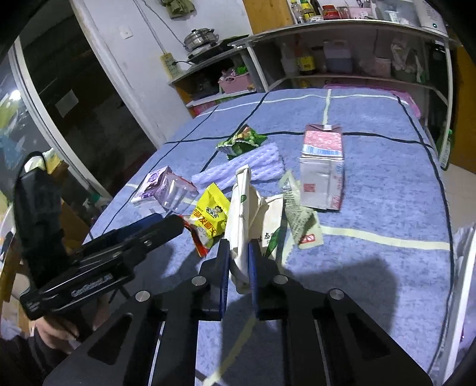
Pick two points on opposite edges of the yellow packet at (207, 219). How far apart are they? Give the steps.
Physical size ≈ 5.3 cm
Edges: (193, 239), (225, 196)
Size in the image = √((225 - 193)² + (239 - 196)²) = 54 px
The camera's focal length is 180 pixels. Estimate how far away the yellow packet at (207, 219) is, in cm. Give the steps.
Depth = focal length × physical size / size in the image = 180 × 5.3 / 54 = 17.7 cm
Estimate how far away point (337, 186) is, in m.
0.126
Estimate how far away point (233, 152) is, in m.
0.219
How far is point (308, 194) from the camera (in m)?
0.141
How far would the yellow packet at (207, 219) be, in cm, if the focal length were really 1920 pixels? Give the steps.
Depth = focal length × physical size / size in the image = 1920 × 5.3 / 54 = 188.4 cm
